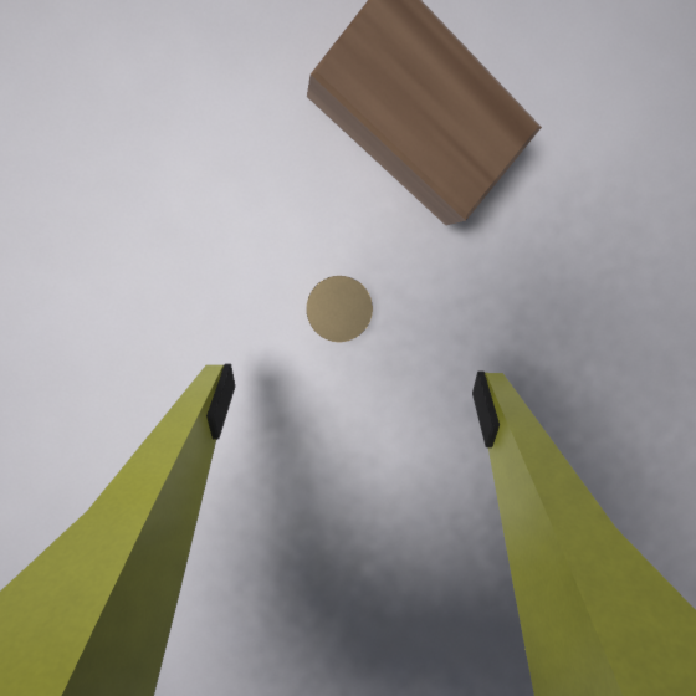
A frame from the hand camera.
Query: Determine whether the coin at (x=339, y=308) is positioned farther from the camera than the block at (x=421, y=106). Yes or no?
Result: Yes
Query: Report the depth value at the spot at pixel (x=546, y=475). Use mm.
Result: It's about 85 mm away.
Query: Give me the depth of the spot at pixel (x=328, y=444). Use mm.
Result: The depth is 154 mm.
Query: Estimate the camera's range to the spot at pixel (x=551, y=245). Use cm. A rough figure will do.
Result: Its depth is about 15 cm.
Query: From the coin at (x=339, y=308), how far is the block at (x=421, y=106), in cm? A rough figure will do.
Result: ~6 cm
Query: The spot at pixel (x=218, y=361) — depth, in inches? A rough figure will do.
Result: 6 in or so.
